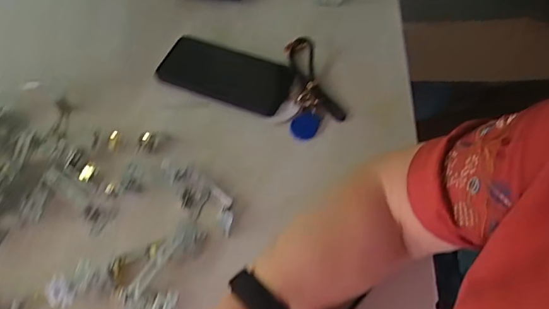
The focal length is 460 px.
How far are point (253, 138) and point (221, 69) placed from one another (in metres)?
0.11

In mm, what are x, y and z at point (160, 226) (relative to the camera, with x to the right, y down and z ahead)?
(-126, 79, 508)

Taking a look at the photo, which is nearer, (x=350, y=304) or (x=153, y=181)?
(x=350, y=304)

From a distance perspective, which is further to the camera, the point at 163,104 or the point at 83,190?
the point at 163,104

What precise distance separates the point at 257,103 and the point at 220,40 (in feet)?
0.85

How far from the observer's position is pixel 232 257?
0.48 metres

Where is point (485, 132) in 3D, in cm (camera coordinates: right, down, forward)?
(16.3, -1.7, 35.5)

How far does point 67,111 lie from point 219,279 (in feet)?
0.97

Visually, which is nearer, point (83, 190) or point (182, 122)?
point (83, 190)

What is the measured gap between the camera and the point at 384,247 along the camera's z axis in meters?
0.41

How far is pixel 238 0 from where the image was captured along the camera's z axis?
67.8 centimetres

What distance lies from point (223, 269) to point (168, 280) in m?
0.06

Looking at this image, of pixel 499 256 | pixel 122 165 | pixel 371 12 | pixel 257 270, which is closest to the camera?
pixel 499 256

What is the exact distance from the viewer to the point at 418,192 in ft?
1.27

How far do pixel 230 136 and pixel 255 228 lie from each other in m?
0.12

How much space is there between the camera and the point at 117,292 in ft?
1.46

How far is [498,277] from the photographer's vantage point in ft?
1.01

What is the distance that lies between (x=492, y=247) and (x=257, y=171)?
28.3cm

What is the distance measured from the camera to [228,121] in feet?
1.82

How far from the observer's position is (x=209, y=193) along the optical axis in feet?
1.64

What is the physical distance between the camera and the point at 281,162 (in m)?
0.54

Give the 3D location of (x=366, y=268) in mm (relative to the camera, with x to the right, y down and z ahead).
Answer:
(82, 101, 408)

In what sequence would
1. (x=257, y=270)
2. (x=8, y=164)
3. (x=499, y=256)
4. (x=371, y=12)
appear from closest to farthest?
1. (x=499, y=256)
2. (x=257, y=270)
3. (x=8, y=164)
4. (x=371, y=12)
